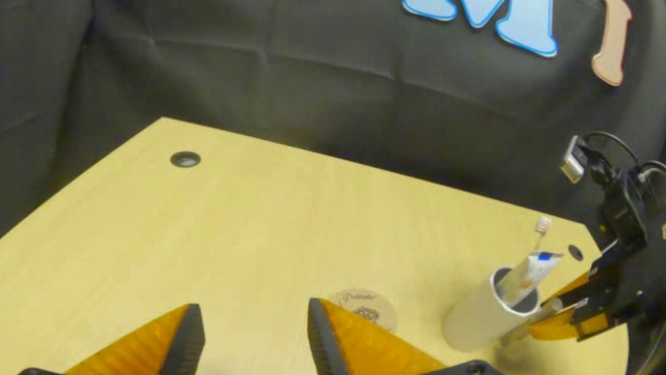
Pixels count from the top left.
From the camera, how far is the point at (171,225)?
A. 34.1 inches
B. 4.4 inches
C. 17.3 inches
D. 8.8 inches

C

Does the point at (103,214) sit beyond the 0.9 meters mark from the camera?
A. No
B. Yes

A

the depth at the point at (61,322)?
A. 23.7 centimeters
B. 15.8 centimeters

A

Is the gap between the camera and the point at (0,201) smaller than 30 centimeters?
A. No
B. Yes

A

